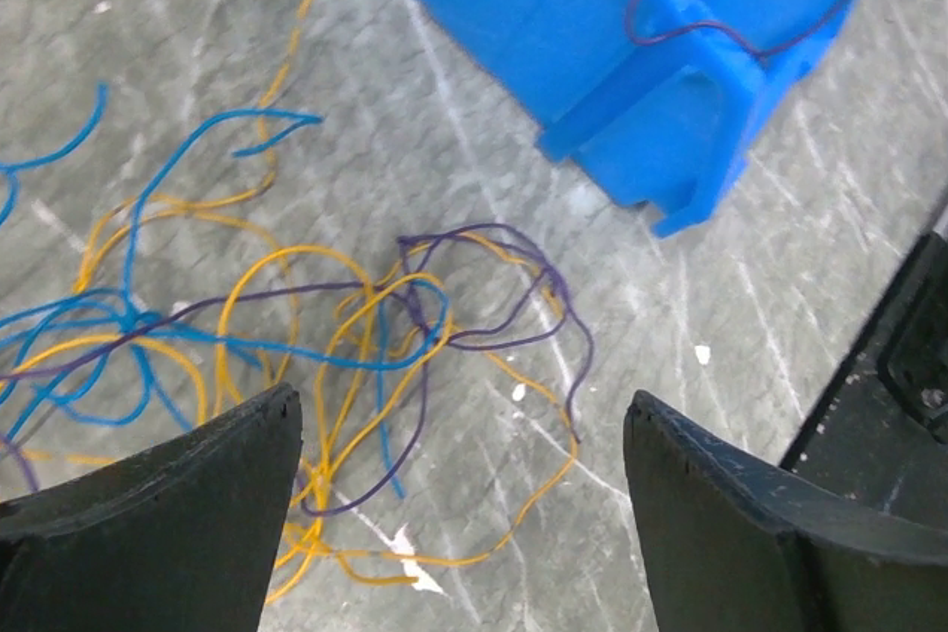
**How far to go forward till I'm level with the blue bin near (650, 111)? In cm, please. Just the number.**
14

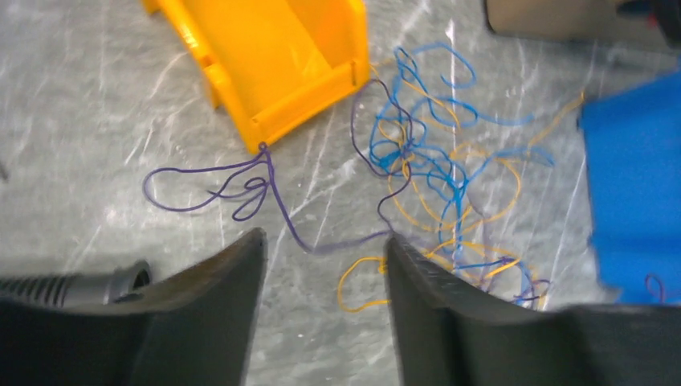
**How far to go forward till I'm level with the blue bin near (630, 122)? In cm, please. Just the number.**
20

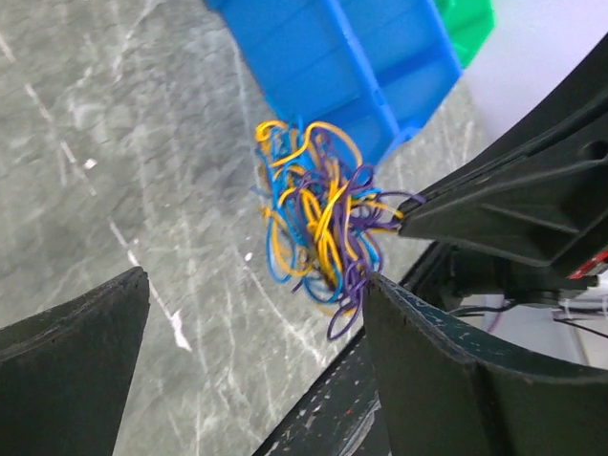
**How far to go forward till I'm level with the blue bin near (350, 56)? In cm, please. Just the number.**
20

